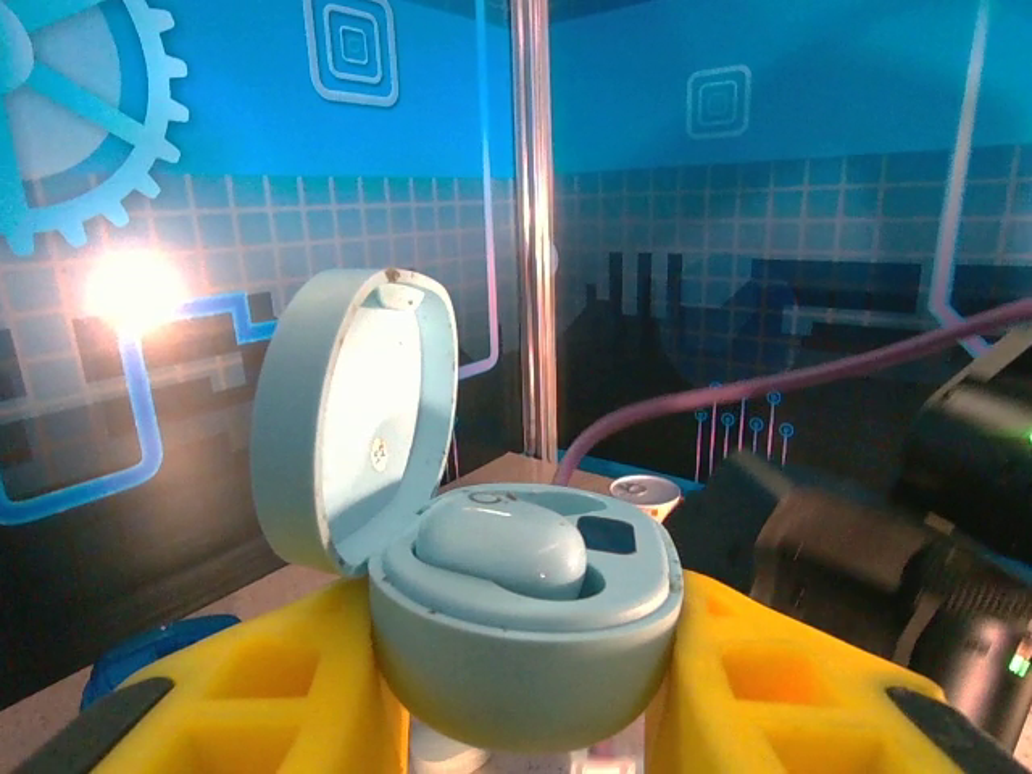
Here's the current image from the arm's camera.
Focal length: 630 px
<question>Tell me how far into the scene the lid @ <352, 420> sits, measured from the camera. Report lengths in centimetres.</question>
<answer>Approximately 8.4 centimetres</answer>
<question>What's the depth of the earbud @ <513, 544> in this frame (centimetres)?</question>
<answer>Approximately 7.1 centimetres</answer>
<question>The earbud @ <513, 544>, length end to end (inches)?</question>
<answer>Approximately 0.8 inches</answer>
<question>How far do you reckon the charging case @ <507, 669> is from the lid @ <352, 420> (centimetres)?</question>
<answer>Approximately 3.8 centimetres</answer>
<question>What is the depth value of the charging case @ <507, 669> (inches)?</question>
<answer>Approximately 2.5 inches</answer>
